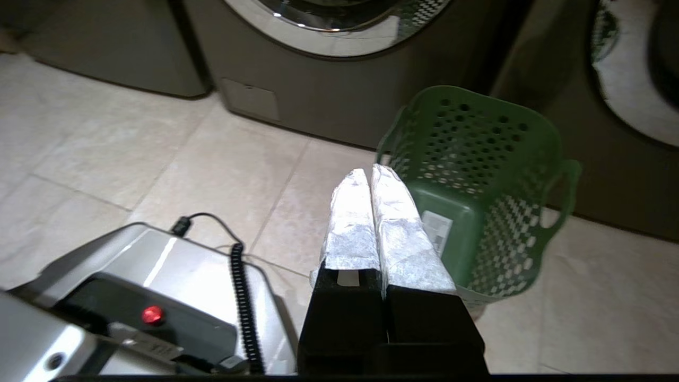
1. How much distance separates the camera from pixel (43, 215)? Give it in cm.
87.0 cm
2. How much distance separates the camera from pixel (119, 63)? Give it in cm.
101.2 cm
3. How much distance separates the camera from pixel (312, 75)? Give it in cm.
79.7 cm
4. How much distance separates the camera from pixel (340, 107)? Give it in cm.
86.0 cm
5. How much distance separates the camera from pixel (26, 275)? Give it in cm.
78.8 cm
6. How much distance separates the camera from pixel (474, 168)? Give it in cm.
79.8 cm
